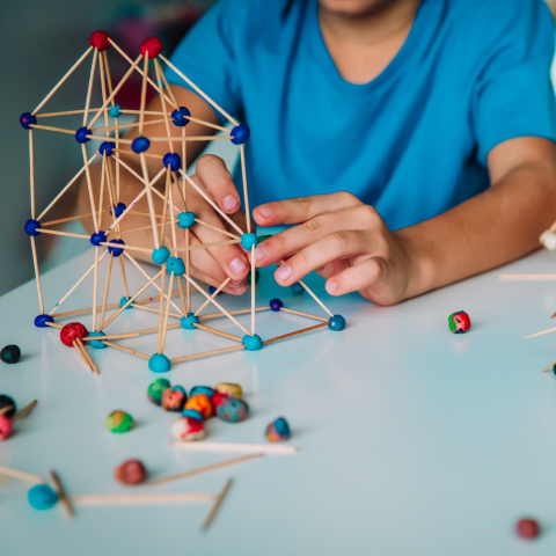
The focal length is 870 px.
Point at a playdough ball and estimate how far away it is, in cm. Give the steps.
Pixel: (188, 429)
Endpoints: (172, 428), (204, 430)
Apparent size = √((204 - 172)² + (430 - 428)²) = 32 px
Physical size ≈ 1.5 cm
Depth = focal length × physical size / apparent size = 870 × 1.5 / 32 = 40.8 cm
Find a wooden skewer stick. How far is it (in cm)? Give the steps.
Pixel: (141, 498)
Endpoints: (72, 500), (213, 497)
Apparent size = √((213 - 72)² + (500 - 497)²) = 141 px
Physical size ≈ 5.9 cm
Depth = focal length × physical size / apparent size = 870 × 5.9 / 141 = 36.4 cm
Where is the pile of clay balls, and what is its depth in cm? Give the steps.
Pixel: (198, 405)
Endpoints: (151, 401), (248, 408)
Apparent size = √((248 - 151)² + (408 - 401)²) = 97 px
Physical size ≈ 4.7 cm
Depth = focal length × physical size / apparent size = 870 × 4.7 / 97 = 42.2 cm
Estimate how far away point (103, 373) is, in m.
0.46
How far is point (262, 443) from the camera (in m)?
0.40
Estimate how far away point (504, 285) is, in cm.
58.3
